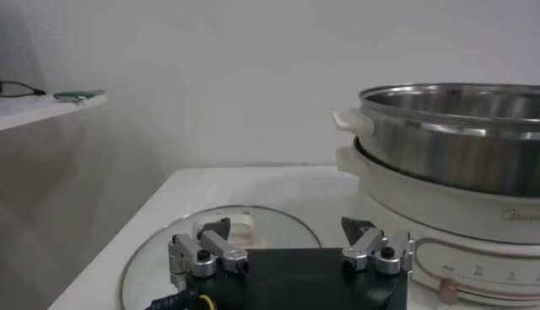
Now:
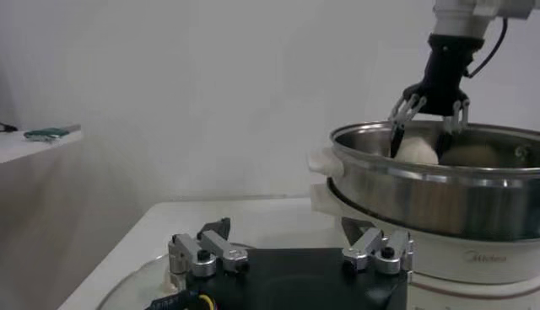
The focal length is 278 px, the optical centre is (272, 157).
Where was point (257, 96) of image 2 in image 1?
[280, 59]
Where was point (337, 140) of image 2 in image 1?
[366, 98]
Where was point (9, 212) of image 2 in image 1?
[44, 175]
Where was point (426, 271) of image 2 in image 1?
[457, 230]
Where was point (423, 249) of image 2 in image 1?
[455, 207]
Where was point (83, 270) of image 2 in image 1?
[112, 231]
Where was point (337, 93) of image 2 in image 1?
[364, 55]
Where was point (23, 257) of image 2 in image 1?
[58, 216]
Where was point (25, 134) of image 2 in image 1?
[55, 95]
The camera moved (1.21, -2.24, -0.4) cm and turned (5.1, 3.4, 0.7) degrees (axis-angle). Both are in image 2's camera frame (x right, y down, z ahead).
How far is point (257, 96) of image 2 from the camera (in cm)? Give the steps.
In image 1: (280, 59)
Lens distortion: small
Corrected for the turn = (280, 59) rotated by (-5.1, -3.4, -0.7) degrees = (262, 86)
Disparity in y = 86 − 96 = -10 px
Pixels from centre = 86 − 157 = -71 px
Depth = (focal length × move down − pixels from centre × move ahead) ÷ disparity = (278 × (-2.24) − (-71) × (-0.4)) ÷ (-10) = (-622.72 − 28.4) ÷ (-10) = -651.12 ÷ (-10) = 65.1 cm
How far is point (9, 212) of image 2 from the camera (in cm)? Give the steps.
In image 1: (44, 175)
Lens distortion: small
Corrected for the turn = (44, 175) rotated by (-5.1, -3.4, -0.7) degrees = (13, 205)
Disparity in y = 205 − 212 = -7 px, too small to triangulate
Depth ≈ 74.3 cm
